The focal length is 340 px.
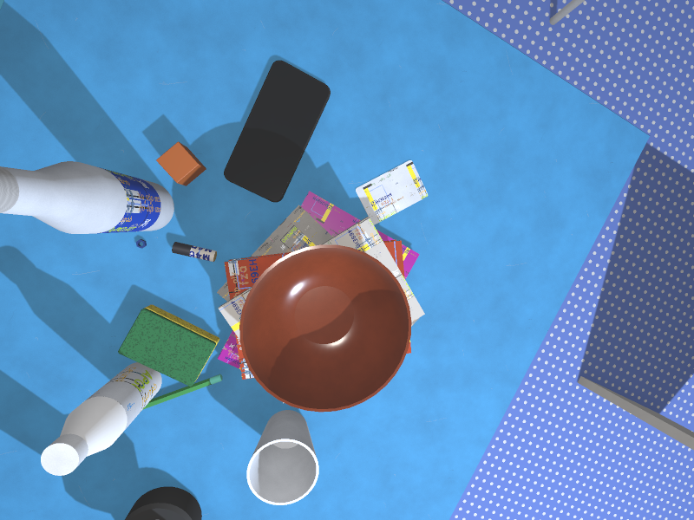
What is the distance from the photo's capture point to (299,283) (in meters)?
0.38

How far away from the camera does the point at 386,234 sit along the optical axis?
461 mm

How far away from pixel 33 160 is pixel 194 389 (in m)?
0.33

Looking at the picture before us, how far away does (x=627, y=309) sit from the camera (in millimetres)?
1487

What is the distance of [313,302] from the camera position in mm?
390

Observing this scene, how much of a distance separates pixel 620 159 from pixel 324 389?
523mm

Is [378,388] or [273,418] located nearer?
[378,388]

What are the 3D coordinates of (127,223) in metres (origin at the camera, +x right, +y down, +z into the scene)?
(-0.210, -0.035, 0.328)

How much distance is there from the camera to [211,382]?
1.455ft

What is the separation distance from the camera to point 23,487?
0.44 m

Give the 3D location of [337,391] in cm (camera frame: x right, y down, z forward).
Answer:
(-1.0, 14.2, 36.9)

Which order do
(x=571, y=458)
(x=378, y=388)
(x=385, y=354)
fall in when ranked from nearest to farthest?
(x=378, y=388) → (x=385, y=354) → (x=571, y=458)

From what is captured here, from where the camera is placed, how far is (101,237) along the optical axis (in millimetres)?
417

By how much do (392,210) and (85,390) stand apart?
1.501 feet

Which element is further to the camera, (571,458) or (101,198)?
(571,458)

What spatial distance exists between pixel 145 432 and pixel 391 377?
34.3 centimetres

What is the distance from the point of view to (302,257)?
35.1 centimetres

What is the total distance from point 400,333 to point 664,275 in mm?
1746

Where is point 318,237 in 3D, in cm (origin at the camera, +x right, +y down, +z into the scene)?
(-3.5, -2.7, 42.3)

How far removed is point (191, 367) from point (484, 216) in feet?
1.42

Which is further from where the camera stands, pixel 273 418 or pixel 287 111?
pixel 273 418

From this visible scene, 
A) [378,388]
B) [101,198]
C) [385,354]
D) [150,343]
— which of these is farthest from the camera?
[150,343]

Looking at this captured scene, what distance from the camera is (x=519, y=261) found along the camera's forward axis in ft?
1.61
